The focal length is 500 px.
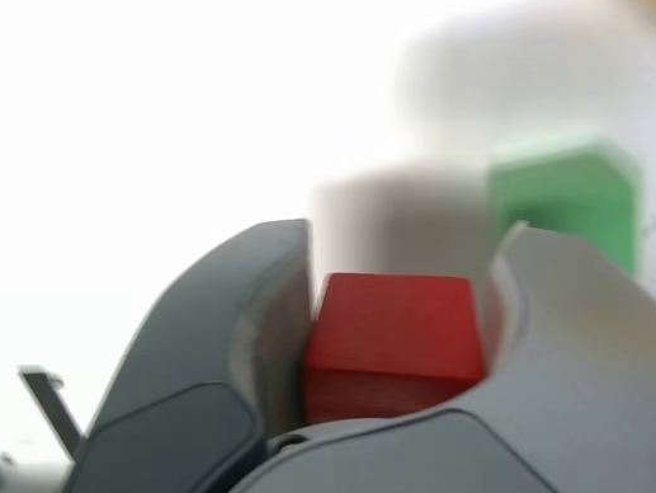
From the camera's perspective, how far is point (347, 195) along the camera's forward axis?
0.685ft

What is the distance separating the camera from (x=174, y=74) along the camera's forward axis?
0.196m

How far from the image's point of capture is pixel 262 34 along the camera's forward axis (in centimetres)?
18.6

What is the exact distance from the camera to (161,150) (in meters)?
0.211

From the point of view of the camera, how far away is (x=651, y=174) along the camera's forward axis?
18.9 centimetres

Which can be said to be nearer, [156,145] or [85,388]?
[156,145]

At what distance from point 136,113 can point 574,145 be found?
173 mm

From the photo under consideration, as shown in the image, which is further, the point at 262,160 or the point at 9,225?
the point at 9,225

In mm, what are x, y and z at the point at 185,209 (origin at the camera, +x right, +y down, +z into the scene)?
(-64, -17, 222)

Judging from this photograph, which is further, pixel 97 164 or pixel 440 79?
pixel 97 164

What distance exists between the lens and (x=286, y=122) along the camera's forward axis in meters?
0.199

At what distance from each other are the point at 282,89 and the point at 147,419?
151 mm

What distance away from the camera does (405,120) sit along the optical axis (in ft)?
0.631

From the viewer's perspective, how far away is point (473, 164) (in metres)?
0.196

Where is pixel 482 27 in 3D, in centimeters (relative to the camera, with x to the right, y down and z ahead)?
(5.3, -7.5, 17.5)

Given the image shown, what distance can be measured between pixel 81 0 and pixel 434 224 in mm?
163

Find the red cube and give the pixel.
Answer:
(391, 338)

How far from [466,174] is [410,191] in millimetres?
22
